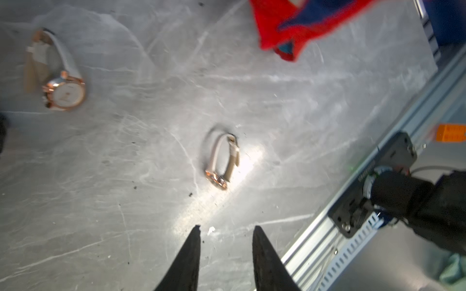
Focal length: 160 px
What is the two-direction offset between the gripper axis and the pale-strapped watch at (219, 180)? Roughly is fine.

1 cm left, then 5 cm down

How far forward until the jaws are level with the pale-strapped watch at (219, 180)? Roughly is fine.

Roughly 11 cm

